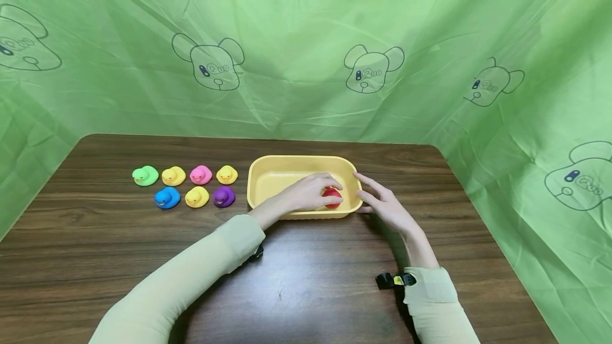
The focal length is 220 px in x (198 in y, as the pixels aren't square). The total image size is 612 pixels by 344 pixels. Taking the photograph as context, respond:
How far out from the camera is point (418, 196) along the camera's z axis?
56.3 centimetres

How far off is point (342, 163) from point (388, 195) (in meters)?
0.142

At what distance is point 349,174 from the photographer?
54.2 centimetres

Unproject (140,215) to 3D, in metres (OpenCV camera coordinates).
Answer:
(-0.341, 0.101, 0.453)

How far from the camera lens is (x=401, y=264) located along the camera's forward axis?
458 millimetres

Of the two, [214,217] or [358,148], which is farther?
[358,148]

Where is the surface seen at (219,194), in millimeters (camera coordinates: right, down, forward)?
(-184, 55, 467)

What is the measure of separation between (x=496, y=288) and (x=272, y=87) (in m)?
0.648

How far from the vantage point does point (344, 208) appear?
51.6cm

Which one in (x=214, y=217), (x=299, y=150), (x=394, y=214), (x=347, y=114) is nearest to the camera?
(x=394, y=214)

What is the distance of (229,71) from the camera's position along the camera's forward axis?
0.440 metres

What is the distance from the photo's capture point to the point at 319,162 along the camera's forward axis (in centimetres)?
55.5

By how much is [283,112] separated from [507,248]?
625 mm

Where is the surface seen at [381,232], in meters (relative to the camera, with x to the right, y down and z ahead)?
(0.167, 0.153, 0.501)

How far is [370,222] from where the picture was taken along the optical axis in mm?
513

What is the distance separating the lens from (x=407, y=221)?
0.414m

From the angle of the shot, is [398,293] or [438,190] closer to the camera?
[398,293]

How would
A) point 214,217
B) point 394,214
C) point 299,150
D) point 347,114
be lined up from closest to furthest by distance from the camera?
point 394,214
point 214,217
point 347,114
point 299,150

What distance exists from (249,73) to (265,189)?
28.4 cm

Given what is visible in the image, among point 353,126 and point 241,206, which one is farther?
point 353,126

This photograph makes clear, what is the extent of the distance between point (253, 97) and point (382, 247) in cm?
46.2

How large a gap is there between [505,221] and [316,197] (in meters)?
0.442

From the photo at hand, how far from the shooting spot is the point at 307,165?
0.559 meters
